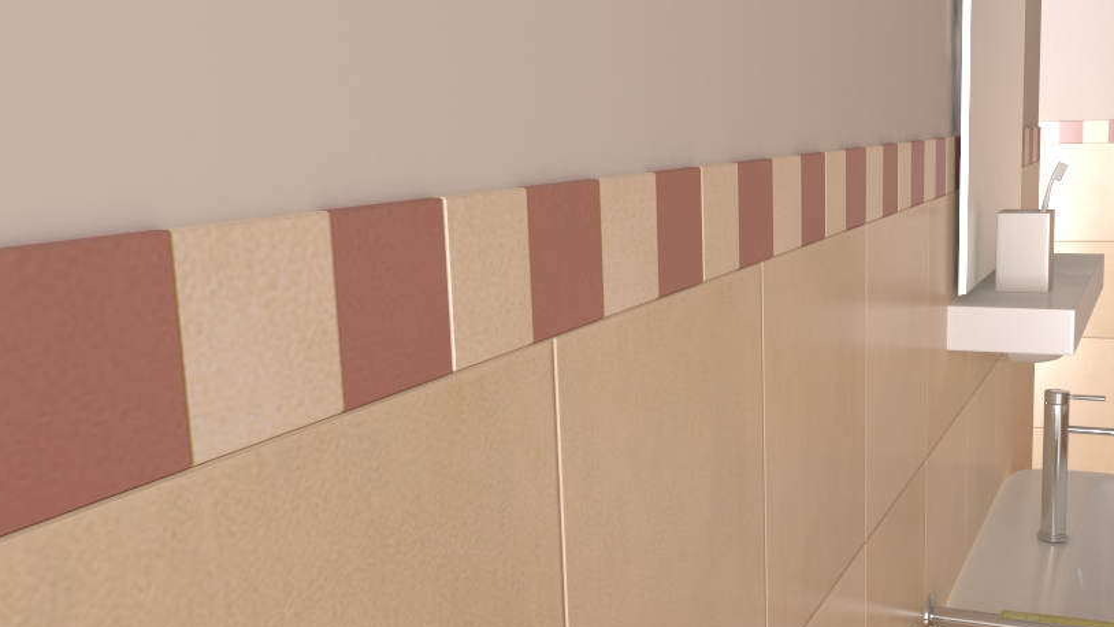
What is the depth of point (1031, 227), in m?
1.398
